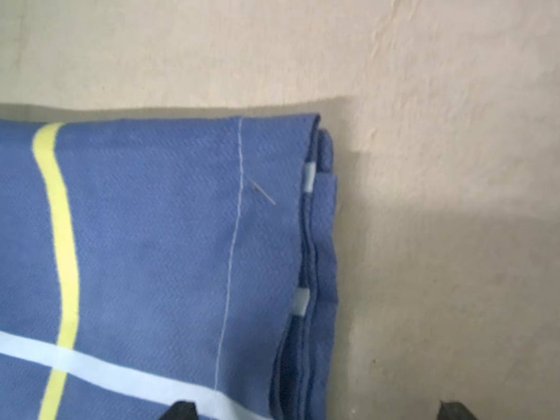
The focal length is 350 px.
So how far away from us is the surface at (x=92, y=141) in this picture? Round it.
Approx. 13 cm.

How far is the surface at (x=309, y=275) from me, looking through this camera? Round it.
Approx. 10 cm.

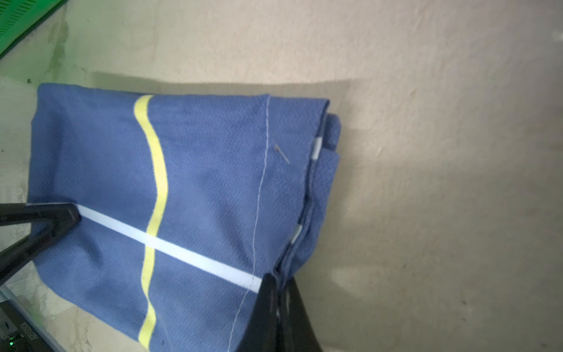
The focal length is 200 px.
So how far away from us is the surface at (x=105, y=254) in this picture? Round it.
Approx. 15 cm.

How far is the surface at (x=172, y=40) from me, looking through this camera? Round it.
Approx. 13 cm.

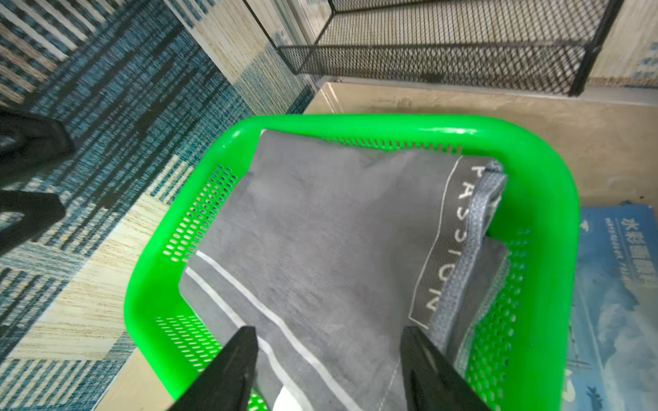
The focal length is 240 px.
So how far away from us is the surface at (x=350, y=282) in this picture? Round it.
Approx. 18 cm.

How far is the surface at (x=266, y=160) from me, looking through this camera? Round it.
Approx. 28 cm.

